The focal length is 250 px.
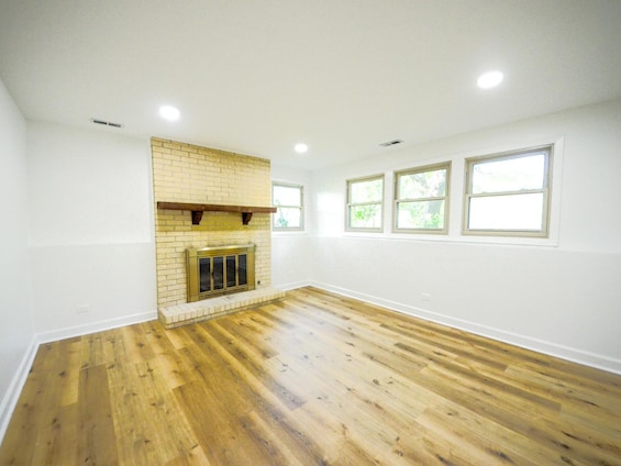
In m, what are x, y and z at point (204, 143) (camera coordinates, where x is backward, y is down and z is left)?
(-3.65, -1.33, 1.57)

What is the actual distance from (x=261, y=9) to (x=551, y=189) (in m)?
3.20

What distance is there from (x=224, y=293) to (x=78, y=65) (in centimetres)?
314

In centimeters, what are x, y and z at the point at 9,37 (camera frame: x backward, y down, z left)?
(-152, -122, 188)

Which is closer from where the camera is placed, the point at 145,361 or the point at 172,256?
the point at 145,361

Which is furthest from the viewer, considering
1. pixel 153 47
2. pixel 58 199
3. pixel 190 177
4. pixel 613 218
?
pixel 190 177

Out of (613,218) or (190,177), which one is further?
(190,177)

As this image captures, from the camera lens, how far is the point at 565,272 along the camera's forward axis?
8.29 feet

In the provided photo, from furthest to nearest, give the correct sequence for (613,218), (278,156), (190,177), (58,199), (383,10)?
(278,156)
(190,177)
(58,199)
(613,218)
(383,10)

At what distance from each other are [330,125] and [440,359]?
281 cm

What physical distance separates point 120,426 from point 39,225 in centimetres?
255

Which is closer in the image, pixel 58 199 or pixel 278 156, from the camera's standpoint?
pixel 58 199

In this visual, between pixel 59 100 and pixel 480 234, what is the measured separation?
15.6ft

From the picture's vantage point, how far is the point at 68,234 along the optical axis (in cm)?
293

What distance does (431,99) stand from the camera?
7.62 feet

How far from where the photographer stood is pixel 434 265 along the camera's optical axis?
3.47m

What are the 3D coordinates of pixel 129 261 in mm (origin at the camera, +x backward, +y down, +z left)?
(-3276, 373, 2425)

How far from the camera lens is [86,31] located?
1.49 m

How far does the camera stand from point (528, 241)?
2.76m

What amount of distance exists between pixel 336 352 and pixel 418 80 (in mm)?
2646

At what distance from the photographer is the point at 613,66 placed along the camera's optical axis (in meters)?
1.82

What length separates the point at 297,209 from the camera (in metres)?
5.29

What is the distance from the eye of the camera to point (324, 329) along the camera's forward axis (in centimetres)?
319
